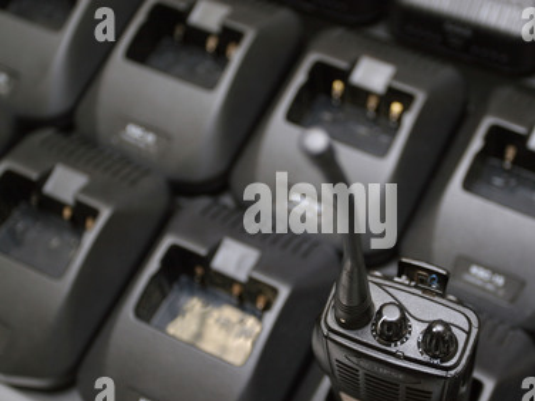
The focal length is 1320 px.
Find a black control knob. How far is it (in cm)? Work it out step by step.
Pixel: (440, 341)
Opposite edges: (433, 322), (446, 361)
Apparent size = sqrt((446 - 433)**2 + (361 - 322)**2) = 41 px
Physical size ~ 1.7 cm
Distance from the camera = focal length * physical size / apparent size = 1320 * 1.7 / 41 = 54.7 cm
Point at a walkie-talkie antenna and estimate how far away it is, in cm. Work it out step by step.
Pixel: (353, 249)
Opposite edges: (319, 128), (362, 327)
Apparent size = sqrt((362 - 319)**2 + (327 - 128)**2) = 204 px
Physical size ~ 8.2 cm
Distance from the camera = focal length * physical size / apparent size = 1320 * 8.2 / 204 = 53.1 cm
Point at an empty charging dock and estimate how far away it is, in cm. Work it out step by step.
Pixel: (205, 306)
Opposite edges: (150, 282), (261, 330)
Apparent size = sqrt((261 - 150)**2 + (330 - 282)**2) = 121 px
Physical size ~ 6.3 cm
Distance from the camera = focal length * physical size / apparent size = 1320 * 6.3 / 121 = 68.7 cm
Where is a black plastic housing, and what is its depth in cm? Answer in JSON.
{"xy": [215, 367], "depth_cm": 64.9}
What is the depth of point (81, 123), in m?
0.75
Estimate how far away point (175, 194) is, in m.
0.74
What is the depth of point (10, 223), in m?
0.72
